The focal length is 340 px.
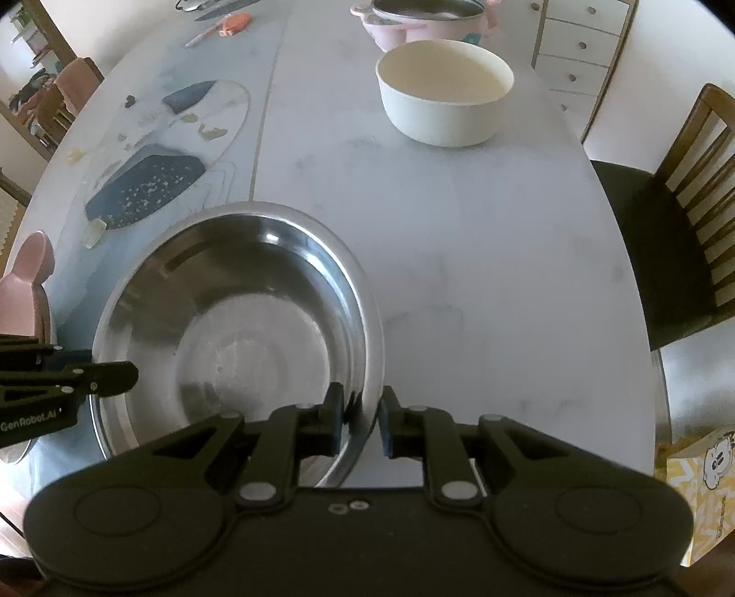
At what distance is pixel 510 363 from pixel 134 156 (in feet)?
1.505

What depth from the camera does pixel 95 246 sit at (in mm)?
285

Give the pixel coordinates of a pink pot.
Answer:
(423,20)

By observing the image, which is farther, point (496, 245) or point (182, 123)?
point (182, 123)

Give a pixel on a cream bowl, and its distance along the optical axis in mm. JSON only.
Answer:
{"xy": [443, 92], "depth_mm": 260}

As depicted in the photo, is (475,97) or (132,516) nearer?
(132,516)

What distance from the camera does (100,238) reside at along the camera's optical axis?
0.944 ft

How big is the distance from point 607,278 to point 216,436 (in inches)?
10.27

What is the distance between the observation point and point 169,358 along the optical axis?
19.4 centimetres

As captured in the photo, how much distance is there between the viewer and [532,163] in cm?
24.5

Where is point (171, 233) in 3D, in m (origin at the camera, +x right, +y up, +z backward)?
(-0.114, 0.048, -0.180)

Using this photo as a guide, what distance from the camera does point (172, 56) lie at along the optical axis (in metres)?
0.435

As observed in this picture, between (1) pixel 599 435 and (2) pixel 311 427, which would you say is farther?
(1) pixel 599 435

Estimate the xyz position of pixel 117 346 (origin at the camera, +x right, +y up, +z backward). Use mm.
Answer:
(-152, -20, -175)

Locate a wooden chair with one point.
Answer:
(679, 220)

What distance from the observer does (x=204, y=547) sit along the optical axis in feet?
0.127

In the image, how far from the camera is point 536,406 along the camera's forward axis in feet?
0.616

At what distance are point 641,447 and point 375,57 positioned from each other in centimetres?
46.4

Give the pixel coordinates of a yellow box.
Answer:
(698, 487)

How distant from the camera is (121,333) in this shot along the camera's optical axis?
17.7 cm

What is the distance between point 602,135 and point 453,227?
1.201 metres
